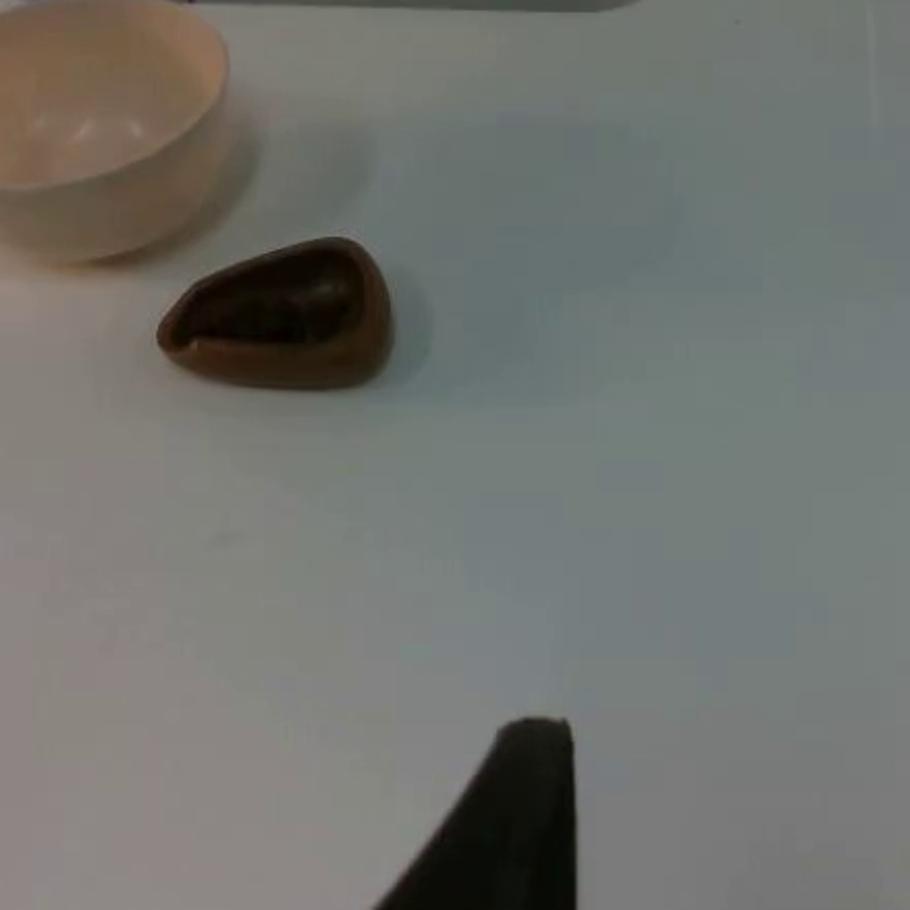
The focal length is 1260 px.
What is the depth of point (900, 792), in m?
0.411
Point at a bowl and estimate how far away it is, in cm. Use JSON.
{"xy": [79, 113], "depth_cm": 62.6}
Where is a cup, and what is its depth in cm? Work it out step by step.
Pixel: (279, 316)
Edge pixels: (165, 313), (391, 313)
Size in pixels = 391 - 165 = 226 px
True size ≈ 9.2 cm
Distance from the camera = focal length · true size / size in pixels = 1260 · 9.2 / 226 = 51.3 cm
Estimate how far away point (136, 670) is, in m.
0.447
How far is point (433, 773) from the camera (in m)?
0.418
